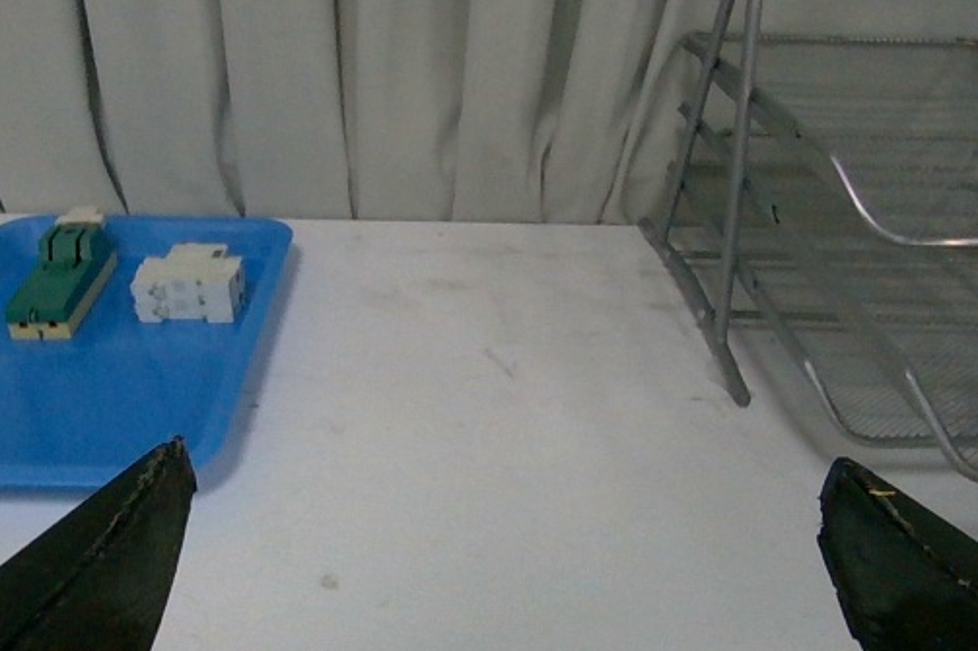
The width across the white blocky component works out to 8 cm.
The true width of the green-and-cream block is 5 cm.
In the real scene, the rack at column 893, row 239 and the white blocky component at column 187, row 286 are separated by 46 cm, point to point.
